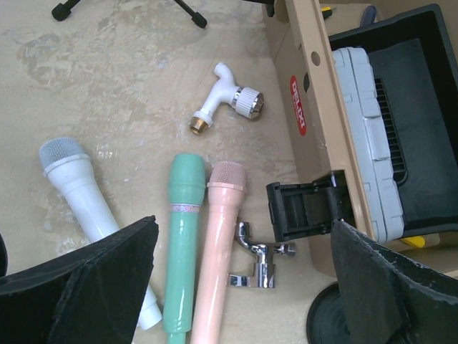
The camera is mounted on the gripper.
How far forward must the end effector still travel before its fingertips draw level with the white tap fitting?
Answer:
27.3 cm
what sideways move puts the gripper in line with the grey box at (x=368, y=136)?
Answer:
right: 11.0 cm
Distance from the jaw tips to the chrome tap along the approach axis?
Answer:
9.4 cm
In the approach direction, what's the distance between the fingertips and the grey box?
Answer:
14.1 cm
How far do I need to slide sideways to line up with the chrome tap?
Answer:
right: 0.8 cm
